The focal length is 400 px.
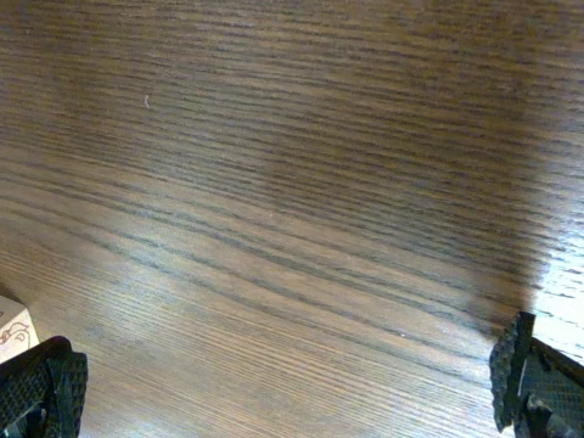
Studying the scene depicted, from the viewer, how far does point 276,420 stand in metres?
0.155

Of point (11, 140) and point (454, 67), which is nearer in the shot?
point (454, 67)

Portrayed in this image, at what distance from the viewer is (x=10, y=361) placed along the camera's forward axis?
0.070 meters

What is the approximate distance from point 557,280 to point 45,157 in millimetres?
148

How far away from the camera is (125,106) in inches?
4.10

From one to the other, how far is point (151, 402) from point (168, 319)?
0.064 meters

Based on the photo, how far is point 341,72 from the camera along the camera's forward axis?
8.4cm

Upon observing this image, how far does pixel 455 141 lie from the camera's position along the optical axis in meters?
0.084

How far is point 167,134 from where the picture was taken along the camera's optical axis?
0.105m

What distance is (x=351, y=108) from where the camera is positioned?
0.286 ft

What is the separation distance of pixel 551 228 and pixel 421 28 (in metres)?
0.051

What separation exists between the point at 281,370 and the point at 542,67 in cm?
11.5

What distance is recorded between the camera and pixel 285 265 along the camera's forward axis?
11.5cm

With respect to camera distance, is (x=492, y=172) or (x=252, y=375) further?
(x=252, y=375)

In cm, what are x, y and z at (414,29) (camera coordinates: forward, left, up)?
(7.6, -2.3, 3.6)

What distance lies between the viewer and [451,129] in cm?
8.3

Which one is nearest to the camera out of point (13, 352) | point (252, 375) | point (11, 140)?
point (11, 140)

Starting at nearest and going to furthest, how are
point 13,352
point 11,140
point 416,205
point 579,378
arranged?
point 579,378 < point 416,205 < point 11,140 < point 13,352

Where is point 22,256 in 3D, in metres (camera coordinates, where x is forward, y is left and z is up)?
(0.155, 0.111, -0.015)

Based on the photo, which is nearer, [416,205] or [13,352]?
[416,205]

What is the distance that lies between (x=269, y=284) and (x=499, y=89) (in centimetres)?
7.8

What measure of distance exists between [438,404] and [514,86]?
95mm

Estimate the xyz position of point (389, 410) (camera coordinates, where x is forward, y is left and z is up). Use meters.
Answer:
(0.132, -0.032, -0.063)
